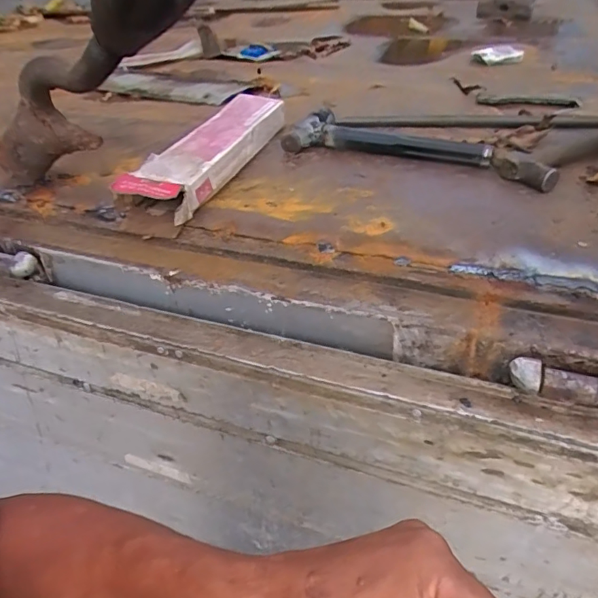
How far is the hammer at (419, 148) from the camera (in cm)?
60.4
